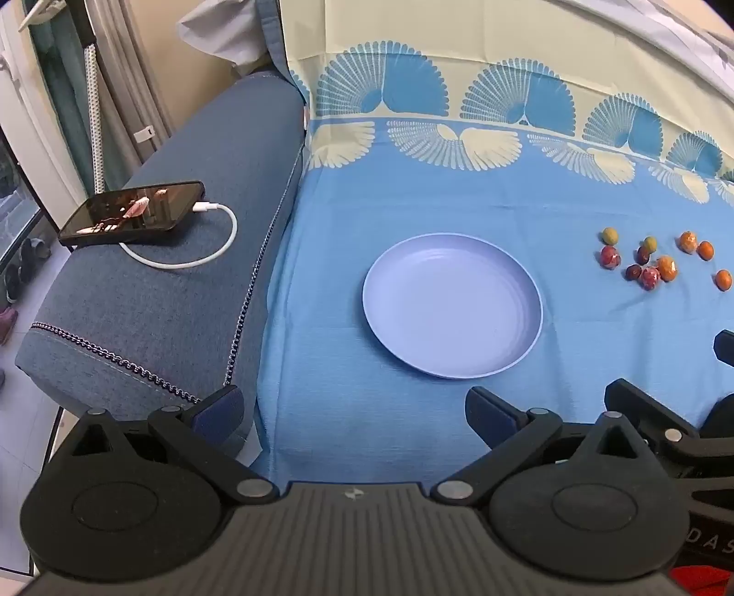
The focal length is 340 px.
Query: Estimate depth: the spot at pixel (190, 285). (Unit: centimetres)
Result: Estimated at 26.2 cm.
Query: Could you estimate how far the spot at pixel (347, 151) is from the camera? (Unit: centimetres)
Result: Estimated at 61.4 cm.
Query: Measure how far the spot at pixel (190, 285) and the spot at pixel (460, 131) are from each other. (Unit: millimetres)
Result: Roughly 601 mm in a straight line.
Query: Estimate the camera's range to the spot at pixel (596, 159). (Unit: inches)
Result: The camera is 21.9 in from the spot at pixel (596, 159).
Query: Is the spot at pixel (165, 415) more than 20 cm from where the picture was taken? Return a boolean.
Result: False
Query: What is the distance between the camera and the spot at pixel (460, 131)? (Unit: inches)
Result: That's 24.1 in.
